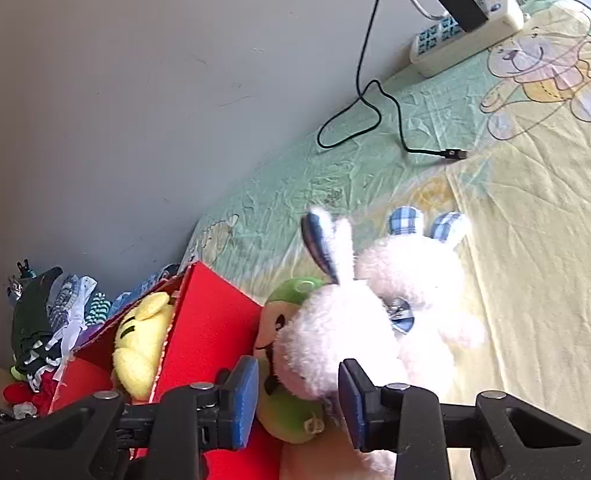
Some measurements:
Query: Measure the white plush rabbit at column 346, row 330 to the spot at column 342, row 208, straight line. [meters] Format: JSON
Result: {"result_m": 0.294}
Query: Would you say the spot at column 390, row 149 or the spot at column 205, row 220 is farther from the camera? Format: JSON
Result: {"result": "spot at column 205, row 220"}
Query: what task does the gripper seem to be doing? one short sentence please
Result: it seems to be picking up stuffed toys, maybe to put them in the red box.
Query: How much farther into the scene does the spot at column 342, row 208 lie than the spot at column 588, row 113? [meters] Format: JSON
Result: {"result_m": 0.206}
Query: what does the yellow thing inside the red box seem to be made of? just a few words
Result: soft, fuzzy plush fabric
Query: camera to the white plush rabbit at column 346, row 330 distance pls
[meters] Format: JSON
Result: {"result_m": 0.231}
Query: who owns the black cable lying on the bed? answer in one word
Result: unknown
